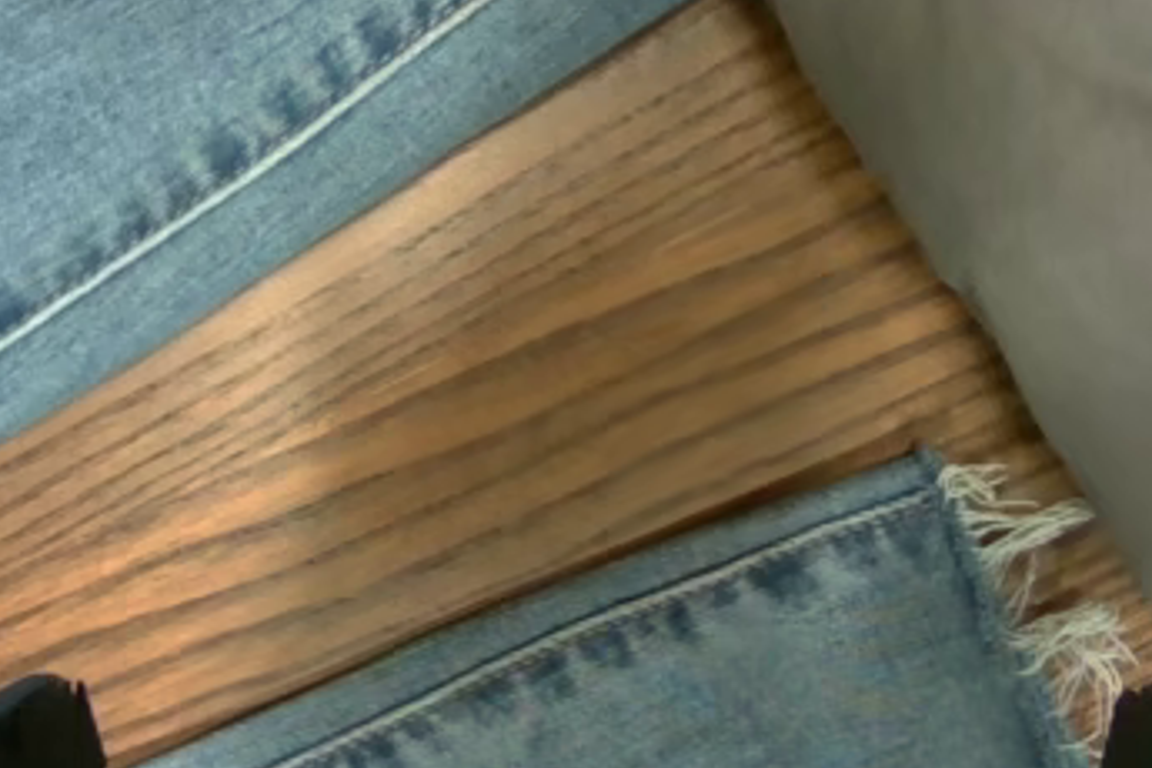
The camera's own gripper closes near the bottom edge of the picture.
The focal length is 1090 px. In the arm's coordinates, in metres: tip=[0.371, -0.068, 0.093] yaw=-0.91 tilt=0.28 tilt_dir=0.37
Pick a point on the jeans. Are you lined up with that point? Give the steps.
Jeans: at (25, 15)
Where the gripper would land: (554, 445)
Gap right in the image ≈ -0.088 m
Gap up in the image ≈ 0.075 m
Image right, in the arm's axes = (cos(yaw), sin(yaw)) = (cos(-0.91), sin(-0.91)) = (0.614, -0.790)
Image up, in the arm's axes = (-sin(yaw), cos(yaw)) = (0.790, 0.614)
Move = gap right · image right + gap up · image up = -0.088 · (0.614, -0.790) + 0.075 · (0.790, 0.614) = (0.005, 0.116) m
Goal = tip + move = (0.371, -0.068) + (0.005, 0.116) = (0.376, 0.048) m
Length of the move = √(0.005² + 0.116²) = 0.116 m
Lined up (within 0.02 m)? 0.116 ≥ 0.02, so no
